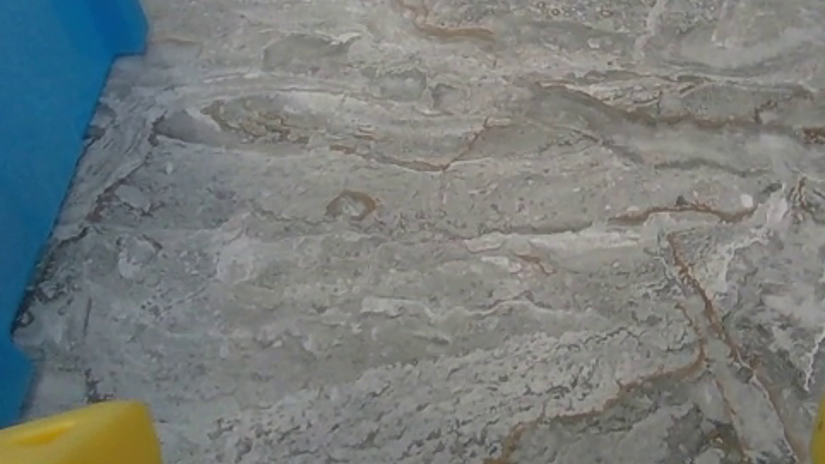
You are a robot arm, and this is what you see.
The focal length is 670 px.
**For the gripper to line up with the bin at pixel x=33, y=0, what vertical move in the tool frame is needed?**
Up: 3.5 cm.

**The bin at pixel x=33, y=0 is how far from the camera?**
19.3 cm.

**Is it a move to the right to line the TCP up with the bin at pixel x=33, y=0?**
No.

